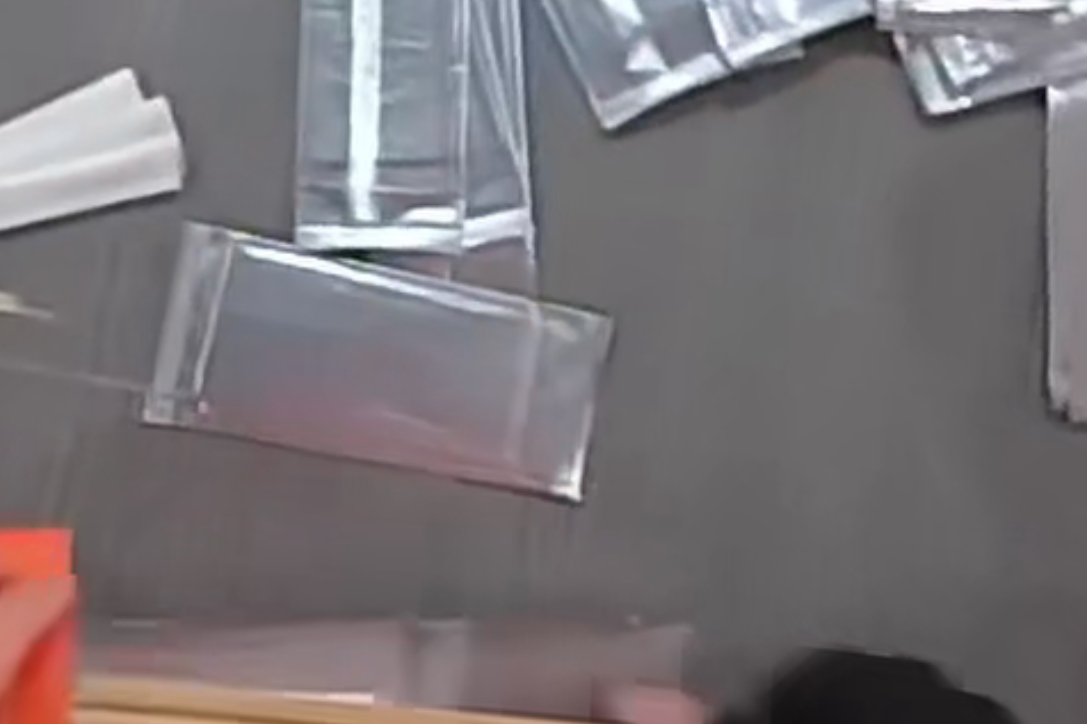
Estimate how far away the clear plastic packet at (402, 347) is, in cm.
47.6
